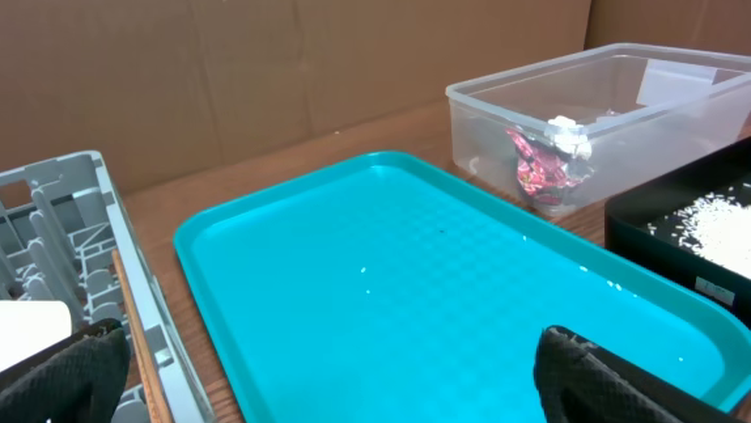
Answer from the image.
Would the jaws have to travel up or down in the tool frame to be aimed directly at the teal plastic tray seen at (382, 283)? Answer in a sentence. It's down in the gripper's frame.
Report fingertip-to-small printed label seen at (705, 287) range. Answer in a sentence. I'd put it at 33.6 centimeters.
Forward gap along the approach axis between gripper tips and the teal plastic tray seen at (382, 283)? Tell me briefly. Roughly 22.0 centimeters ahead of the tips.
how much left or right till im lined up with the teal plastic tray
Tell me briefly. About 4.2 centimeters to the right.
